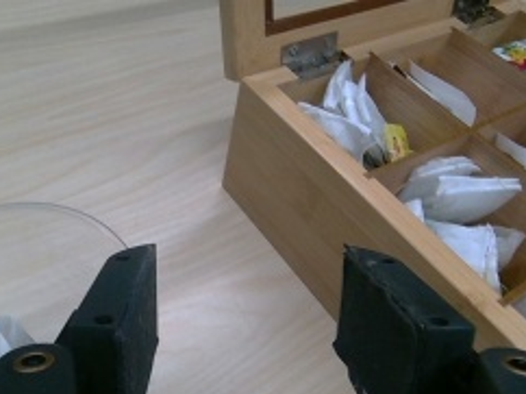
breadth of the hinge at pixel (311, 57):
1.9 cm.
